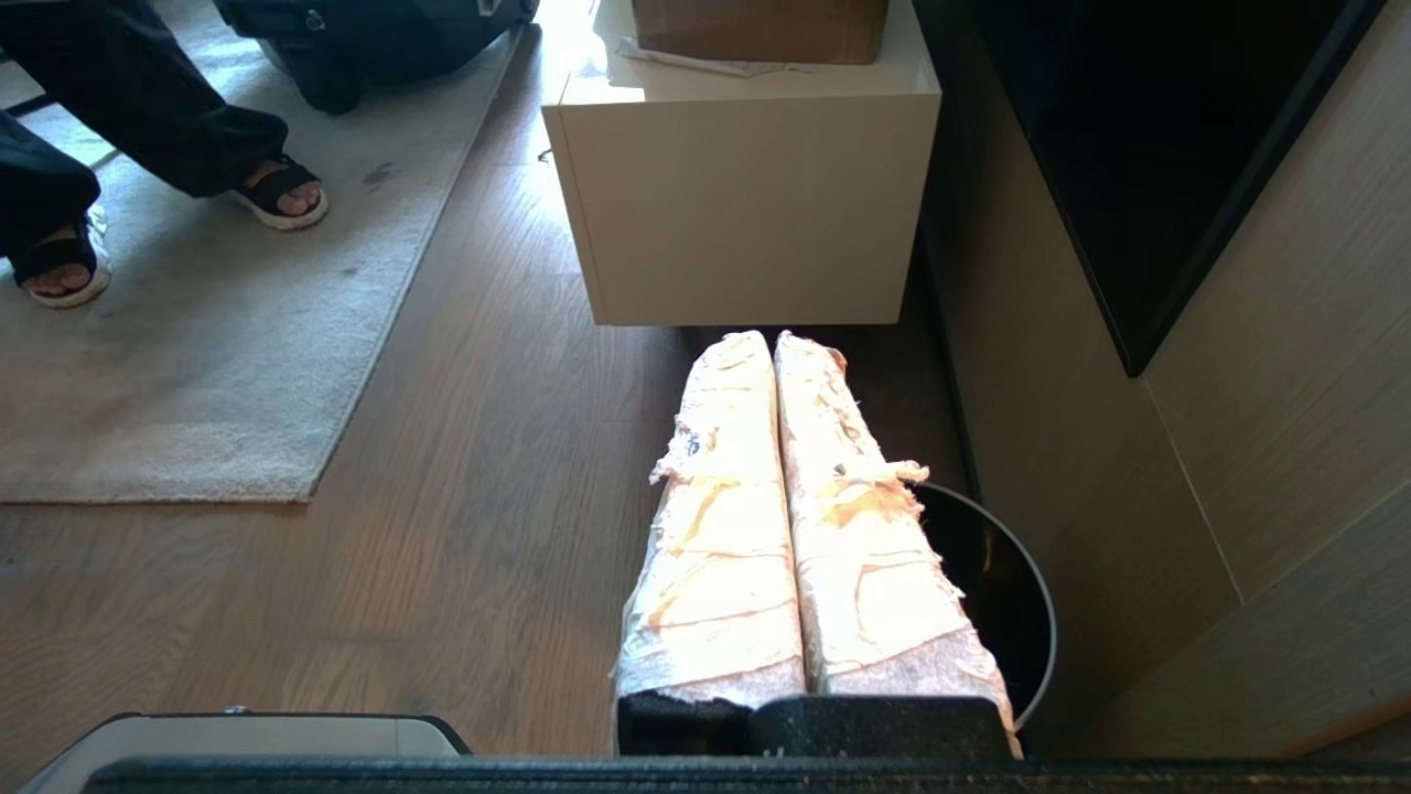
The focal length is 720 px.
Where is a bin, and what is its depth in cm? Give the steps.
Position in the image: (998, 572)
Edge pixels: (955, 492), (1047, 692)
Apparent span = √((1047 - 955)² + (692 - 492)²) = 220 px
Physical span ≈ 14.8 cm
Distance from the camera = focal length × physical span / apparent span = 720 × 14.8 / 220 = 48.4 cm
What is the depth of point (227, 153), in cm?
121.8
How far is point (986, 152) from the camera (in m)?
0.787
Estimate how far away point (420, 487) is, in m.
0.911
